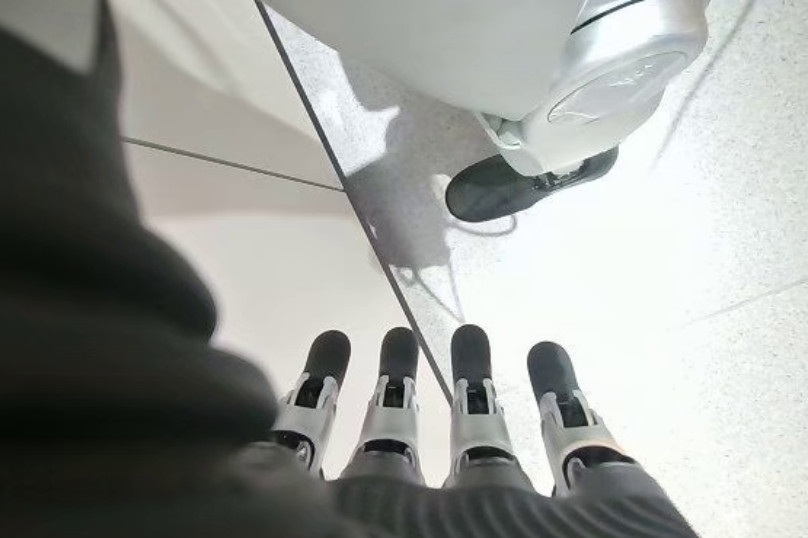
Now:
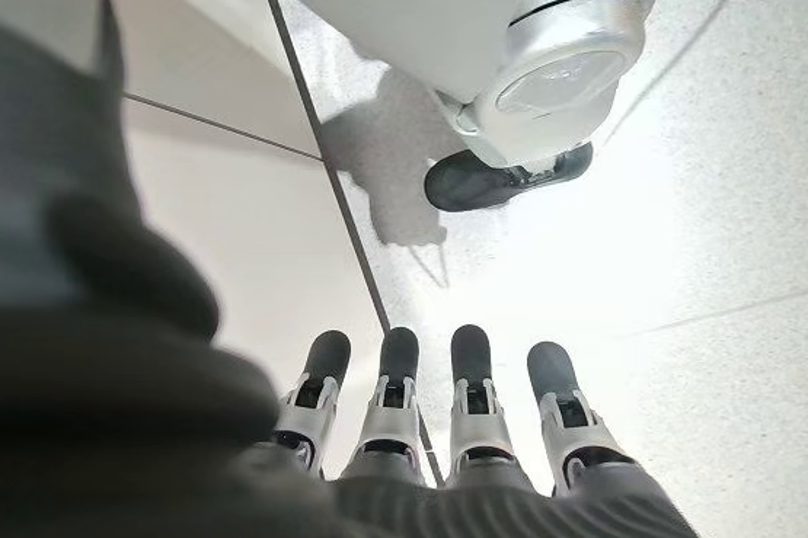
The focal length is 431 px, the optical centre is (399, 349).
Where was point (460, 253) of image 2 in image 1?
[491, 264]
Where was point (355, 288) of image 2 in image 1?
[390, 312]
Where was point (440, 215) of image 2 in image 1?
[459, 225]
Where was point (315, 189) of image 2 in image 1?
[340, 220]
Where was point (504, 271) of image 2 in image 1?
[538, 275]
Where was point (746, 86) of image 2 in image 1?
[768, 54]
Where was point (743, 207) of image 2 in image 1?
[785, 176]
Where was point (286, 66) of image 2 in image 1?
[298, 106]
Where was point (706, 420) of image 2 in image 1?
[779, 406]
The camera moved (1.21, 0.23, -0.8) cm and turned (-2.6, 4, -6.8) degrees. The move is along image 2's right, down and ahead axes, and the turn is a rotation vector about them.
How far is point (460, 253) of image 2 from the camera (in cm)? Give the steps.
In image 1: (491, 264)
Lens distortion: small
Without the rotation = (491, 264) rotated by (2.6, -4, 6.8) degrees = (471, 255)
Shift in x = 471 - 460 = 11 px
Pixels from centre = 471 - 399 = 72 px
Depth = (focal length × move right - pixels from centre × move ahead) / shift = (431 × 1.21 - 72 × (-0.8)) / 11 = (521.51 - (-57.6)) / 11 = 579.11 / 11 = 52.6 cm
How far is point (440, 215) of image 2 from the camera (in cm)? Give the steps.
In image 1: (459, 225)
Lens distortion: small
Without the rotation = (459, 225) rotated by (2.6, -4, 6.8) degrees = (445, 211)
Shift in x = 445 - 440 = 5 px, too small to triangulate
Depth ≈ 51.6 cm
